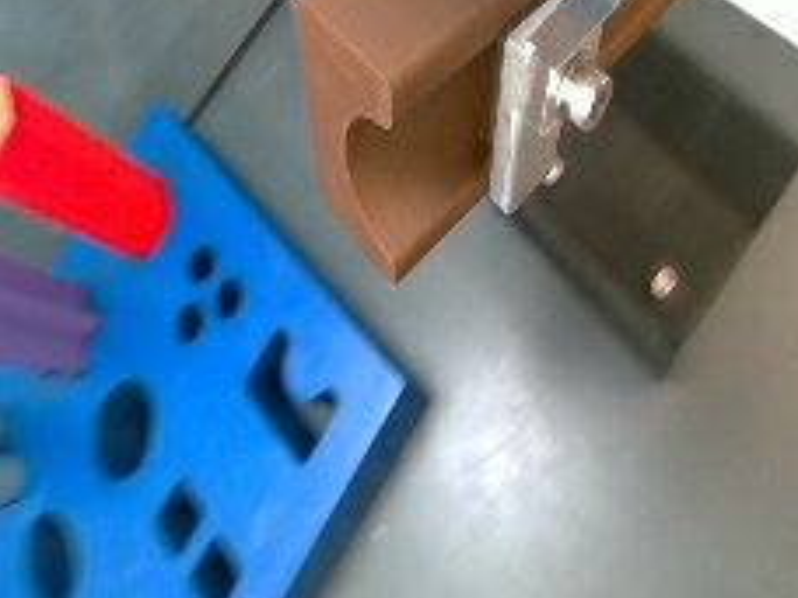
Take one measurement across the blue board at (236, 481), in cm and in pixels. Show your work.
True span ≈ 19.0 cm
Endpoints: (62, 382), (344, 543)
Span in the image = √((344 - 62)² + (543 - 382)²) = 325 px
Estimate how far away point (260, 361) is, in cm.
30.0
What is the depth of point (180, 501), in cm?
30.8
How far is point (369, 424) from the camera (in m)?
0.271
